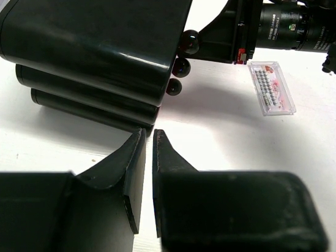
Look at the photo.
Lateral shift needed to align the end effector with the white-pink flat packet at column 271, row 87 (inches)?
9.2 to the right
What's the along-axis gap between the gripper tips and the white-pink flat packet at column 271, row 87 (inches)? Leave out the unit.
10.2
